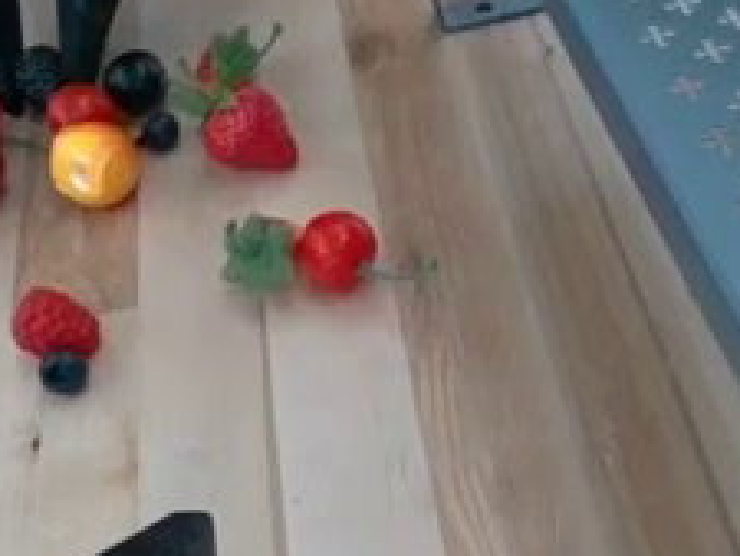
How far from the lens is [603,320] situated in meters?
0.335

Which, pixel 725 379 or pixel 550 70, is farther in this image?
pixel 550 70

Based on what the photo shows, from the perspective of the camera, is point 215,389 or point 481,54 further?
point 481,54

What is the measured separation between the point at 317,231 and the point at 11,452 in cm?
11.9

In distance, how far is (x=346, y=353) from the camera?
342 millimetres

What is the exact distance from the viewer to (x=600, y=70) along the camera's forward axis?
20.5 centimetres

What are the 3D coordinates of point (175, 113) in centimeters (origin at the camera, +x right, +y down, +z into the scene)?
(-7.6, -6.4, 43.4)

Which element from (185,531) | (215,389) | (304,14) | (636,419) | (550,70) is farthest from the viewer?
(304,14)

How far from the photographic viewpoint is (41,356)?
35.1 cm

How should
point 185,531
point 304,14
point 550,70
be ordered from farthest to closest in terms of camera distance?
1. point 304,14
2. point 550,70
3. point 185,531

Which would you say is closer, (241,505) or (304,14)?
(241,505)

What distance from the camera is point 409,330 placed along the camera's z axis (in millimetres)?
344

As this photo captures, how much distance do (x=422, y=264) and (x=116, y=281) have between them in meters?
0.107

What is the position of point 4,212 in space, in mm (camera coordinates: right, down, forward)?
(-137, -24, 413)

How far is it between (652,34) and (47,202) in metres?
0.270

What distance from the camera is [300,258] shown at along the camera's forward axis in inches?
14.14

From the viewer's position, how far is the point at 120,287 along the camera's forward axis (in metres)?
0.377

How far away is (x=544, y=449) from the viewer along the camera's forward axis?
0.308 m

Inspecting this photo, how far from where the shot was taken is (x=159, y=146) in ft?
1.378

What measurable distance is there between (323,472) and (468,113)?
0.160 m

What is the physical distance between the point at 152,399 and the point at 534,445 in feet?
0.399

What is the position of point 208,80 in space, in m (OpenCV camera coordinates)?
(-0.063, -0.077, 0.436)

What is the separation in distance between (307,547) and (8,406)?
11.7cm
